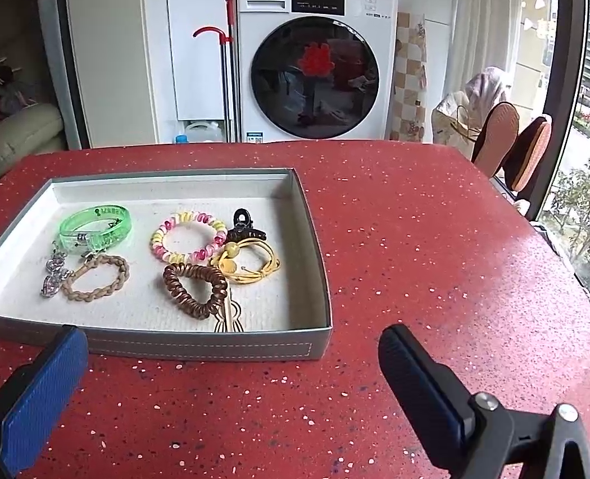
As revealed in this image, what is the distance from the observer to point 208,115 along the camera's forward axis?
1.319 metres

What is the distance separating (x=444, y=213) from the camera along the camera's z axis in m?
0.385

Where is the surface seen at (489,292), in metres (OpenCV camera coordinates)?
(0.185, 0.049, 0.286)

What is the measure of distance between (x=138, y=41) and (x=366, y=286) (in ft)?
3.197

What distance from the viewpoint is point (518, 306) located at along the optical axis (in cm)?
27.3

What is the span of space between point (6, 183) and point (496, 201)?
71.9 centimetres

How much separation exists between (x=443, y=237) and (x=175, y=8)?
1231 millimetres

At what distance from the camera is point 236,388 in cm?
20.4

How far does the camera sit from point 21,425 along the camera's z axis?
0.170 feet

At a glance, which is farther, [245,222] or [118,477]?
[245,222]

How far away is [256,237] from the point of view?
302mm

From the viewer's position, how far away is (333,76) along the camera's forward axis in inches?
47.39

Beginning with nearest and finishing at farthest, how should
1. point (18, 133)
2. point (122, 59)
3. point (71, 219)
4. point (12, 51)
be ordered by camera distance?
point (71, 219)
point (18, 133)
point (122, 59)
point (12, 51)

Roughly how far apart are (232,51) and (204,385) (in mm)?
1036

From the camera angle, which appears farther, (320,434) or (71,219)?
(71,219)

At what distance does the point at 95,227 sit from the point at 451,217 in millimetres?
395

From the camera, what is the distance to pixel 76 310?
228 mm

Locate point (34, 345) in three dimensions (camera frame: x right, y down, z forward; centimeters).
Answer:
(-19.2, 8.4, 19.8)

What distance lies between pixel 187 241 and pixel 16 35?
4.933ft

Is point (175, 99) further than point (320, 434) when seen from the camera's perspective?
Yes

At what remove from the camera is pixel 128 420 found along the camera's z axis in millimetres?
174

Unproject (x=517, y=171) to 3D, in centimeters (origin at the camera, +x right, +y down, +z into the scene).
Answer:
(66.8, -18.8, 85.3)

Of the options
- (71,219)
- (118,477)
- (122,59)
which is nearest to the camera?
(118,477)
